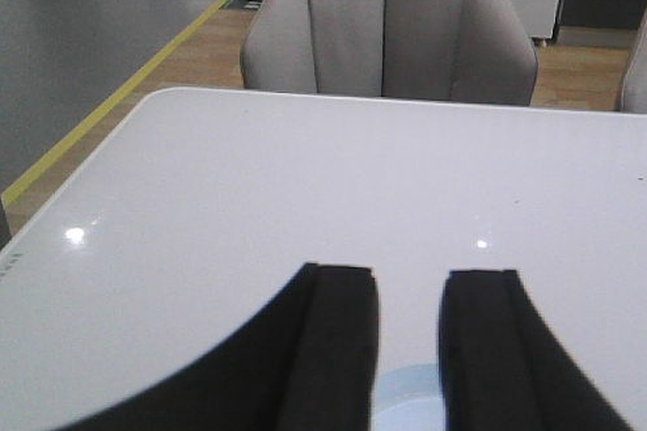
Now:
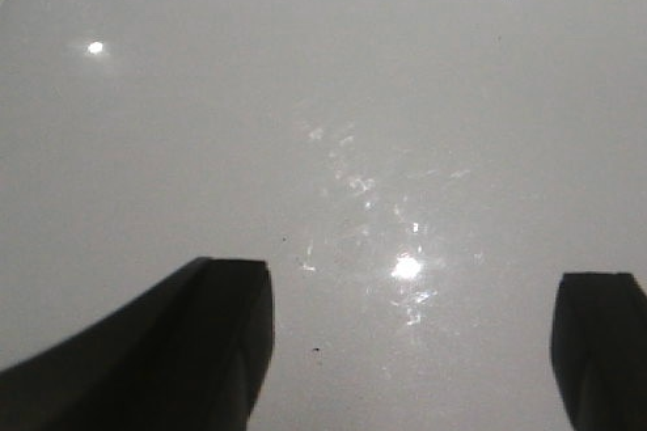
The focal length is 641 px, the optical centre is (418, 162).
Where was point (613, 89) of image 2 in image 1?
hidden
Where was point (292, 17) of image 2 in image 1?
[304, 238]
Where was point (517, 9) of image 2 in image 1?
[487, 259]
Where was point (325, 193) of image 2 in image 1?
hidden
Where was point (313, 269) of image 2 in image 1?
out of view
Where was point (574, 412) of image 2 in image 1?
on the gripper
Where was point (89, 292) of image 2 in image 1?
out of view
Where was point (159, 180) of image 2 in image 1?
[170, 354]
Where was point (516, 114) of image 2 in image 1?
hidden
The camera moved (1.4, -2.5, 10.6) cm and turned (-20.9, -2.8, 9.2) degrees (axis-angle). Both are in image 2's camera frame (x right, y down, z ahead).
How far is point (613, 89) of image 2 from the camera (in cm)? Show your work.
In image 1: hidden, so can't triangulate
Depth by eye ≈ 41.6 cm
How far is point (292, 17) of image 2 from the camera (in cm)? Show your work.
In image 1: (304, 238)
Lens distortion: small
Without the rotation = (304, 238) rotated by (20.9, 2.8, -9.2) degrees = (329, 17)
Disparity in x = 329 − 292 = 37 px
Pixels from centre = 329 − 418 = -89 px
Depth = (focal length × move right − pixels from centre × move ahead) / disparity = (641 × 1.4 − (-89) × 10.6) / 37 = (897.4 − (-943.4)) / 37 = 1840.8 / 37 = 49.8 cm
